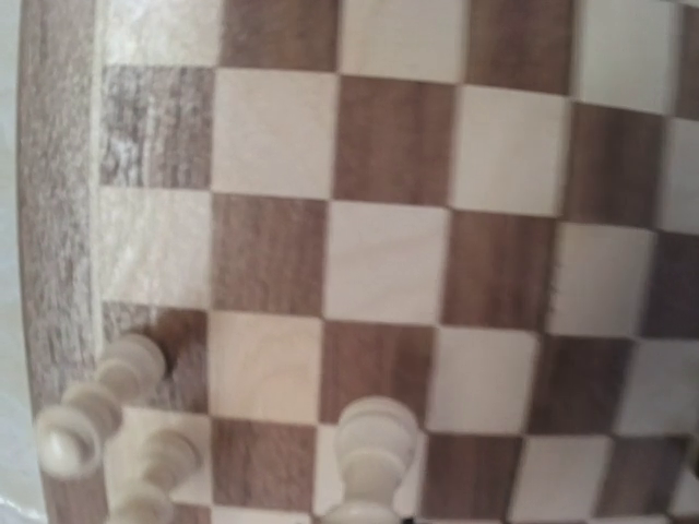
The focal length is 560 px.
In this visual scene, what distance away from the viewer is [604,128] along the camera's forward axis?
0.133 meters

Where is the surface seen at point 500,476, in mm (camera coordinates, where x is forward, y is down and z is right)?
(153, 62, 46)

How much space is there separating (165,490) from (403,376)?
6.9 centimetres

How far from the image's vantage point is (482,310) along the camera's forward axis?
0.143 m

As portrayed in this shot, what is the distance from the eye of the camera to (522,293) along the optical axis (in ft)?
0.465

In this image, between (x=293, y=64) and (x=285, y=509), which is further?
(x=285, y=509)

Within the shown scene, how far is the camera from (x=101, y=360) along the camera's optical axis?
13.3cm

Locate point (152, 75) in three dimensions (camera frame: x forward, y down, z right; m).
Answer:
(0.131, -0.046, -0.048)

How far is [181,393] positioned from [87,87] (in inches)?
3.34

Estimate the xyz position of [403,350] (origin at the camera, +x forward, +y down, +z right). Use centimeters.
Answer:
(14.5, 2.3, 1.6)

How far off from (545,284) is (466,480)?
6.1 cm

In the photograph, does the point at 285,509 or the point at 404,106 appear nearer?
the point at 404,106

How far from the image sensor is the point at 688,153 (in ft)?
0.442

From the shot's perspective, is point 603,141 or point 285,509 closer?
point 603,141

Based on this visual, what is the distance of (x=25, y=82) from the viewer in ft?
0.430

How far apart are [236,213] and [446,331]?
2.43 inches

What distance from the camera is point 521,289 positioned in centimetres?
14.2

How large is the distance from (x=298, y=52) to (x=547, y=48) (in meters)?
0.062

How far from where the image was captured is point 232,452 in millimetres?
152

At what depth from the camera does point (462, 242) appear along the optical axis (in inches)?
5.48

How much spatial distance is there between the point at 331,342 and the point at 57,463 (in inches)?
2.85
